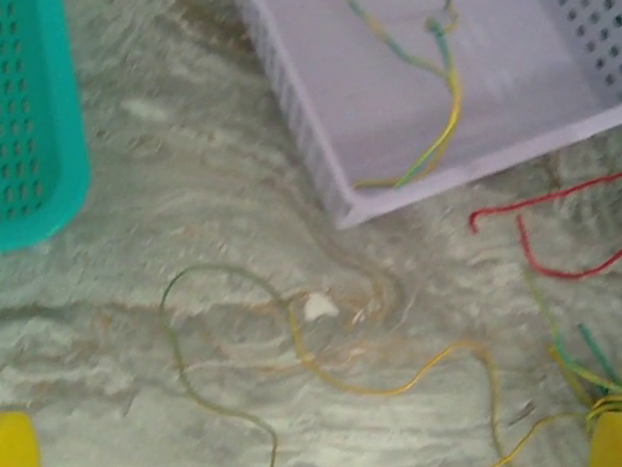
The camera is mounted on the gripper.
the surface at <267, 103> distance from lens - 15.5 in
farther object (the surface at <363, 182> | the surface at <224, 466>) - the surface at <363, 182>
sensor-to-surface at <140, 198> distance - 14.3 in
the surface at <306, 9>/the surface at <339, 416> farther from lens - the surface at <306, 9>
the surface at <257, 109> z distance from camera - 15.4 in
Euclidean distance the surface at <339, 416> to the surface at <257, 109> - 8.4 in
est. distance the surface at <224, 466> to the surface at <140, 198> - 6.9 in
